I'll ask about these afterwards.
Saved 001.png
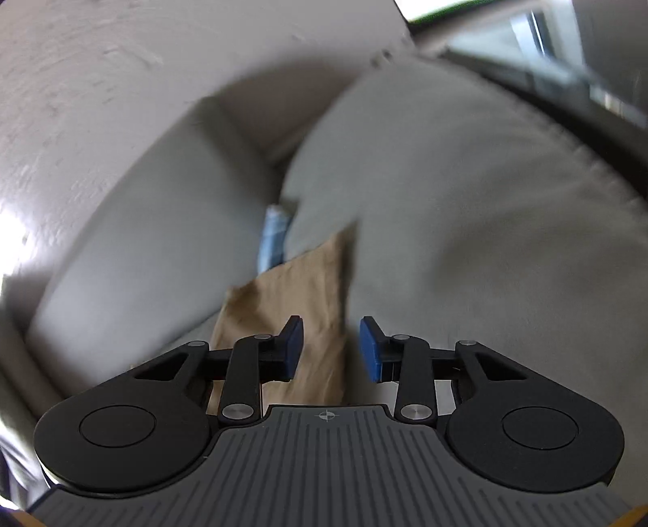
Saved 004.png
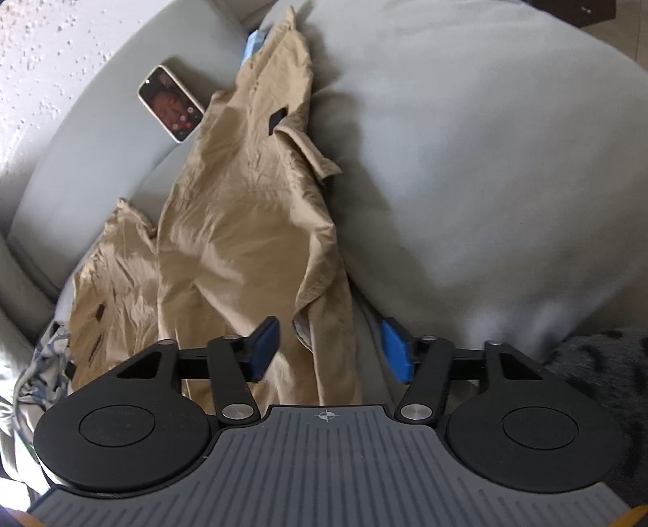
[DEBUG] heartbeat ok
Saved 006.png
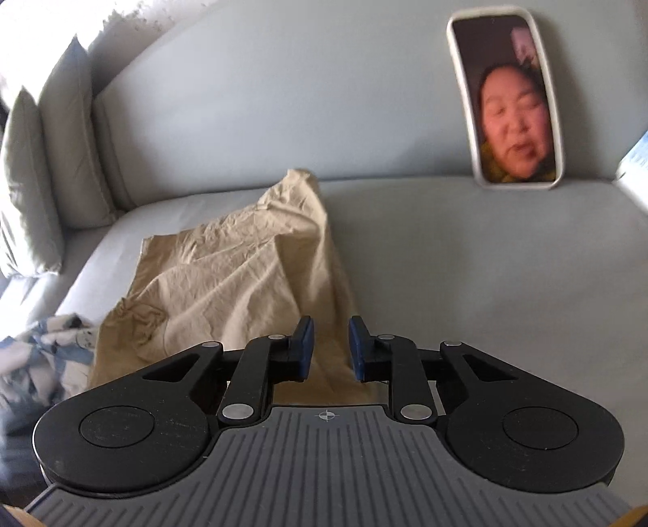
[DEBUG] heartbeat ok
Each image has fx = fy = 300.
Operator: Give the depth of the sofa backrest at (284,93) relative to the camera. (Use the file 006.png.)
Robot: 29.2 cm.
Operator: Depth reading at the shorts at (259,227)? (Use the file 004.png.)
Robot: 27.2 cm.
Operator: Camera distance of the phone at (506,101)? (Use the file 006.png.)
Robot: 19.0 cm.
